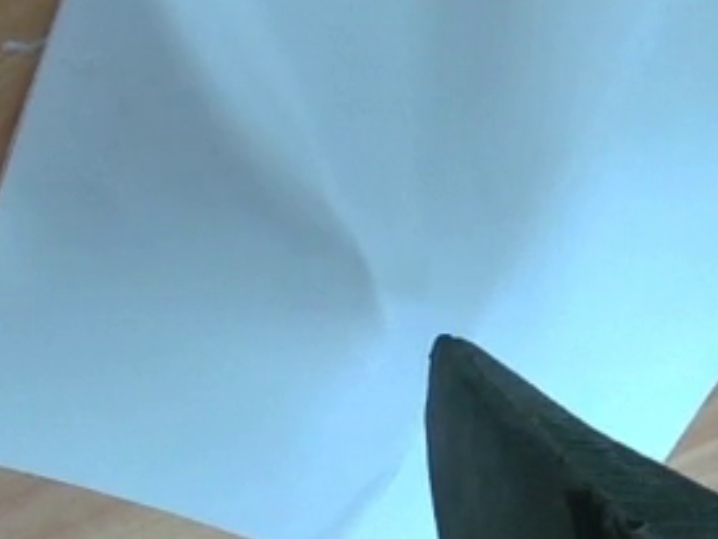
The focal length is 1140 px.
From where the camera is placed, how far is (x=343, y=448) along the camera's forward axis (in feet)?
0.646

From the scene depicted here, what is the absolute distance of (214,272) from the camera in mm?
168

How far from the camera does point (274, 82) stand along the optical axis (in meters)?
0.154

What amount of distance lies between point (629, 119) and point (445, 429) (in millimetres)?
63

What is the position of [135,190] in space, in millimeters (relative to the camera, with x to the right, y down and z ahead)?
(-31, -11, 156)

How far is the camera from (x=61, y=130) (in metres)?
0.147

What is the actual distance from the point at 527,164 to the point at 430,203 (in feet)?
0.052

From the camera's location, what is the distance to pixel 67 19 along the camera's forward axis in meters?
0.139

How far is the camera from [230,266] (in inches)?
6.63

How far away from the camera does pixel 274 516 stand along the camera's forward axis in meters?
0.201

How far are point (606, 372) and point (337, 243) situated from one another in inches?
2.44

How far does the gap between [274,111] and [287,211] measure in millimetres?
17

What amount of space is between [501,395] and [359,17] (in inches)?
2.23

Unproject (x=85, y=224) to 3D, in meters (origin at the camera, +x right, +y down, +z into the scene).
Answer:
(-0.039, -0.006, 0.156)

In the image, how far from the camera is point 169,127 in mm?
152

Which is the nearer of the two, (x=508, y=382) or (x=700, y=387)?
(x=508, y=382)

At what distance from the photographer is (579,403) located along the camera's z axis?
21.0 cm

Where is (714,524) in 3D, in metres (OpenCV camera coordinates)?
(0.027, 0.020, 0.094)

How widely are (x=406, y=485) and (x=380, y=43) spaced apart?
0.282 ft
